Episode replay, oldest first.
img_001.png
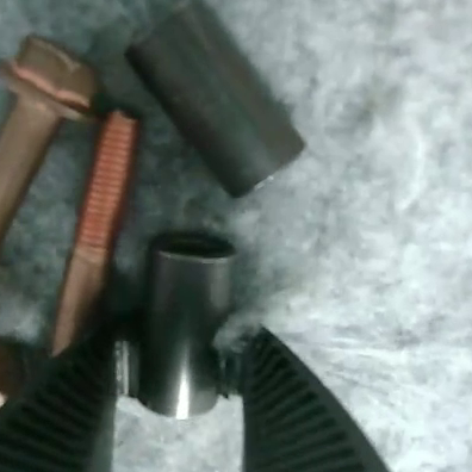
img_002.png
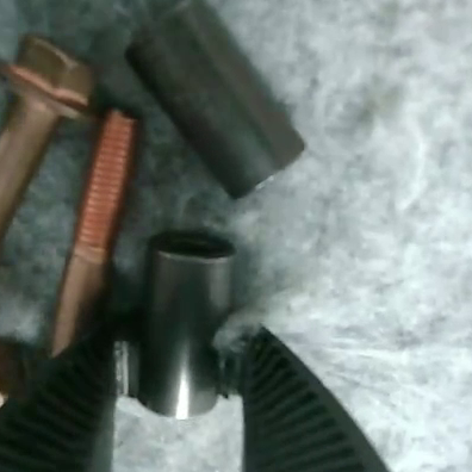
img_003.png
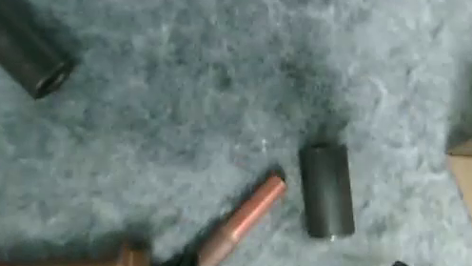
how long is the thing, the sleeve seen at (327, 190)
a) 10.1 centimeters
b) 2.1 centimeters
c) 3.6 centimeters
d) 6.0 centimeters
c)
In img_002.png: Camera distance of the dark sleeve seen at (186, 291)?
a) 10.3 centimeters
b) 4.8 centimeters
a)
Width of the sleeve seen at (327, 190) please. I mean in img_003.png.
1.8 centimeters
